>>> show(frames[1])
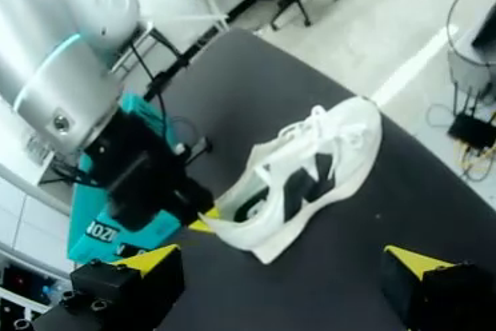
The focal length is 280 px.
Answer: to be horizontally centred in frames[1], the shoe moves left.
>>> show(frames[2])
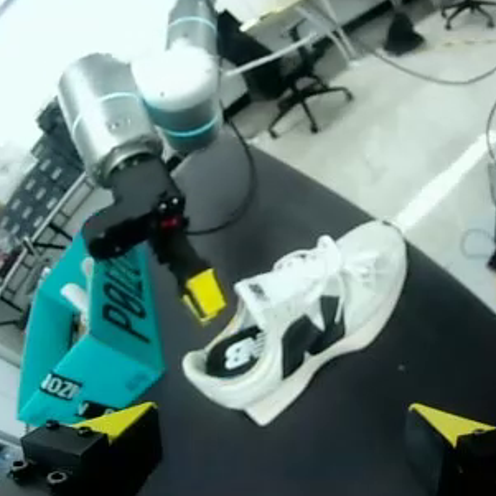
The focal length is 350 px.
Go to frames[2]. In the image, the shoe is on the right.
